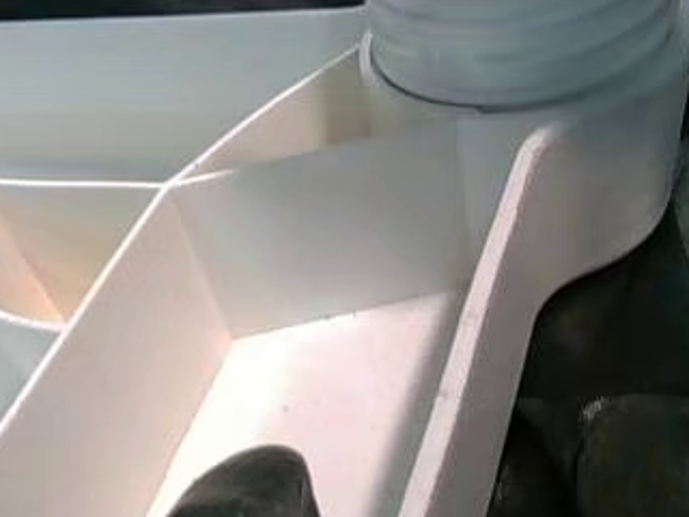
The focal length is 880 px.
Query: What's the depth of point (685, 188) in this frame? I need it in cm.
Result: About 16.5 centimetres
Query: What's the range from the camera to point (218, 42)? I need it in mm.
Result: About 190 millimetres
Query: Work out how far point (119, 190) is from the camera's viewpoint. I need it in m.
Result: About 0.156 metres
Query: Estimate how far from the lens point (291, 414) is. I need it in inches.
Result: About 5.9 inches
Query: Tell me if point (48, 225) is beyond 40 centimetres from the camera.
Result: No
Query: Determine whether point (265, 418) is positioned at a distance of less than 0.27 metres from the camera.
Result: Yes
